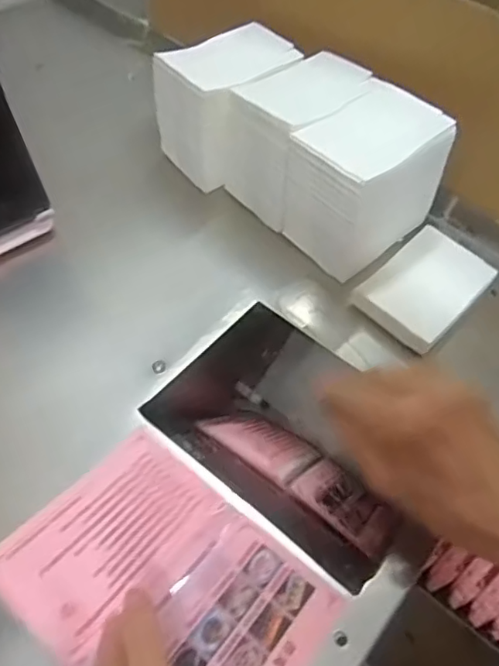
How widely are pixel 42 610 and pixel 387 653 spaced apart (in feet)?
2.414

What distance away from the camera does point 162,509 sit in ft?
1.118

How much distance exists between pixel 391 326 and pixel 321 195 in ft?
0.349

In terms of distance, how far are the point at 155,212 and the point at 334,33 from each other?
0.695 feet

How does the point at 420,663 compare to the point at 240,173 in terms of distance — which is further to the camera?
the point at 420,663

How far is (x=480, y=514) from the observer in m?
0.283

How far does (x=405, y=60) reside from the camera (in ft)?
1.449

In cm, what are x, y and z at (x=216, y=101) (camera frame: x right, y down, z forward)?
(-2.5, -17.2, 42.7)

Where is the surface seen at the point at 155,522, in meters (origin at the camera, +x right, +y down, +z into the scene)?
(-0.055, 0.110, 0.336)

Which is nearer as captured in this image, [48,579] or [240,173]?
[48,579]

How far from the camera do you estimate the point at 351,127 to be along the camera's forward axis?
39.7 cm

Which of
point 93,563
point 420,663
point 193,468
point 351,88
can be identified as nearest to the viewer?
point 93,563

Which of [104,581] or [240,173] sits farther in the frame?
[240,173]

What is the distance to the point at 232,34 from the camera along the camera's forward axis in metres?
0.462

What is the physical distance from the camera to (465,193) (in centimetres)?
46.9

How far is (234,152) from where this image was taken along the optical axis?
0.450 meters

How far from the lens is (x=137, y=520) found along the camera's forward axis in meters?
0.336

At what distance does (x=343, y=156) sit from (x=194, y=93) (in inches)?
5.04

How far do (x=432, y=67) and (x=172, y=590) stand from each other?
1.300ft

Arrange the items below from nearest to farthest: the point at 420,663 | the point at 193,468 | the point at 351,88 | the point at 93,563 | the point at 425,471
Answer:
1. the point at 425,471
2. the point at 93,563
3. the point at 193,468
4. the point at 351,88
5. the point at 420,663

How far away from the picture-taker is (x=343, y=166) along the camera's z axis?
1.214 feet

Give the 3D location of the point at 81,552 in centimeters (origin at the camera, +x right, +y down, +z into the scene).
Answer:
(-9.3, 12.2, 32.1)

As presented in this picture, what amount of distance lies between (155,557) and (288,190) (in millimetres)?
266
